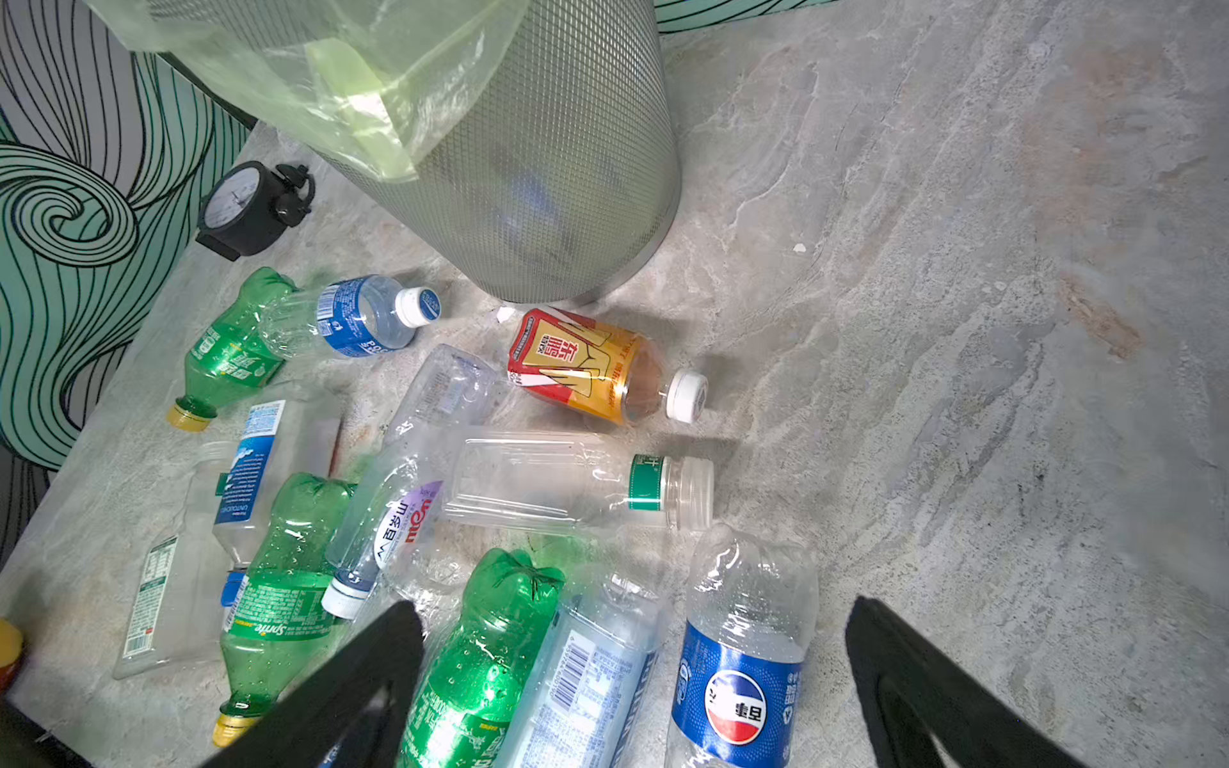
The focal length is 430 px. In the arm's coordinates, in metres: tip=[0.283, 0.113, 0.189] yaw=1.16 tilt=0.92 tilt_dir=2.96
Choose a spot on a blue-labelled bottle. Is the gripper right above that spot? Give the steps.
Blue-labelled bottle: at (738, 664)
Where the gripper would land: (701, 600)
Offset right in the picture ≈ 0.015 m
Offset up in the picture ≈ -0.024 m
Picture right, in the arm's axes = (cos(yaw), sin(yaw)) = (cos(1.16), sin(1.16)) = (0.399, 0.917)
Picture up, in the arm's axes = (-sin(yaw), cos(yaw)) = (-0.917, 0.399)
Move = offset right · picture right + offset up · picture up = 0.015 · (0.399, 0.917) + (-0.024) · (-0.917, 0.399) = (0.028, 0.004) m
New position = tip + move = (0.283, 0.113) + (0.028, 0.004) = (0.311, 0.117) m
Distance to move = √(0.028² + 0.004²) = 0.028 m
Lined up (within 0.02 m)? 0.028 ≥ 0.02, so no
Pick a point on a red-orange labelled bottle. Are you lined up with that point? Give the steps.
Red-orange labelled bottle: at (593, 365)
Where the gripper would land: (701, 600)
Offset right in the picture ≈ -0.058 m
Offset up in the picture ≈ 0.124 m
Picture right, in the arm's axes = (cos(yaw), sin(yaw)) = (cos(1.16), sin(1.16)) = (0.399, 0.917)
Picture up, in the arm's axes = (-sin(yaw), cos(yaw)) = (-0.917, 0.399)
Move = offset right · picture right + offset up · picture up = -0.058 · (0.399, 0.917) + 0.124 · (-0.917, 0.399) = (-0.137, -0.004) m
New position = tip + move = (0.283, 0.113) + (-0.137, -0.004) = (0.146, 0.109) m
Distance to move = √((-0.137)² + (-0.004)²) = 0.137 m
Lined up (within 0.02 m)? 0.137 ≥ 0.02, so no
